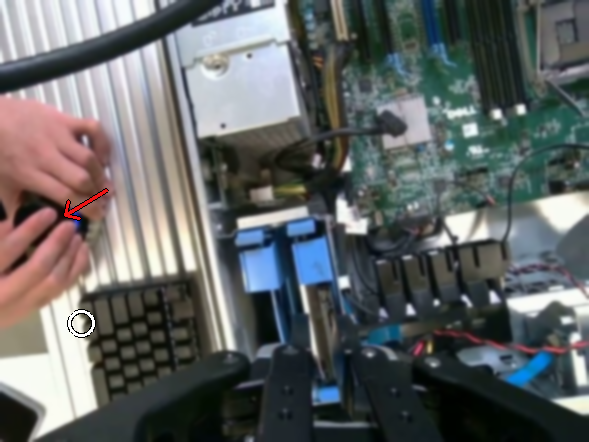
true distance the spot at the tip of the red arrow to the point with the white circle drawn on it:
13.1 centimeters.
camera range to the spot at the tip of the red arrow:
38.0 centimeters.
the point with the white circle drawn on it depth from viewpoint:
41.7 centimeters.
